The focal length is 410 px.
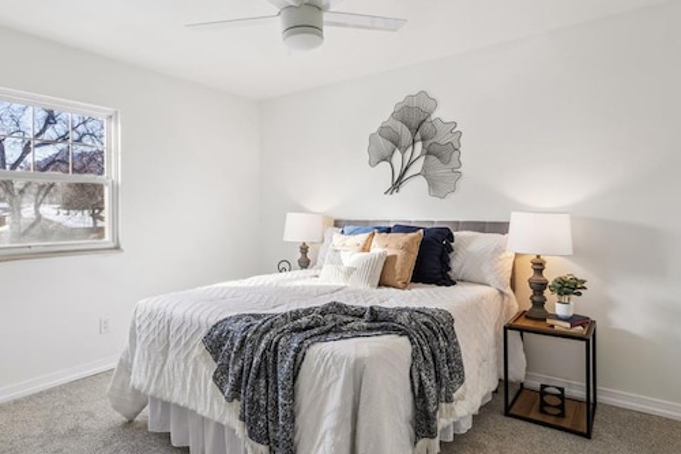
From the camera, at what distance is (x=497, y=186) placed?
126 inches

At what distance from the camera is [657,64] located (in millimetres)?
2598

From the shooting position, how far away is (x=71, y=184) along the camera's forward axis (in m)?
3.28

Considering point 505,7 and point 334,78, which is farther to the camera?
point 334,78

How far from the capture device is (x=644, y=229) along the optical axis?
263 centimetres

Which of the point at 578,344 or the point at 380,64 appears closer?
the point at 578,344

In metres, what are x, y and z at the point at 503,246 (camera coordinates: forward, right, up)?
(2.93, 1.15, -0.13)

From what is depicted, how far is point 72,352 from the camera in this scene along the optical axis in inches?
126

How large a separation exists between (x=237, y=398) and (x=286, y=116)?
11.2 ft

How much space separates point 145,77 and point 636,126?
3.86 m

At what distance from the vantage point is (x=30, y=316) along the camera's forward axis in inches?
117

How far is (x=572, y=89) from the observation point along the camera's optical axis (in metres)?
2.88

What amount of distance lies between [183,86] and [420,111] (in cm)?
230

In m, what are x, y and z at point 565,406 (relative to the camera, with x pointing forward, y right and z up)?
(2.69, 1.45, -1.16)

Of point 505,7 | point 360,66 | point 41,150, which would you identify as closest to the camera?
point 505,7

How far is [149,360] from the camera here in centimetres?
224

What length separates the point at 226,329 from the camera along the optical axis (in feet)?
6.32

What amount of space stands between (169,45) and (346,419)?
2.99 metres

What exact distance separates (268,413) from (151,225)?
2.67m

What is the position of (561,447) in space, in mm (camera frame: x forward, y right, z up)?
(2225, 1177, -1173)

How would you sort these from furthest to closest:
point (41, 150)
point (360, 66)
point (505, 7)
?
point (360, 66), point (41, 150), point (505, 7)

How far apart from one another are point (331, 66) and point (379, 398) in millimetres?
2992

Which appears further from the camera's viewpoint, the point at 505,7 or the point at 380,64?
the point at 380,64
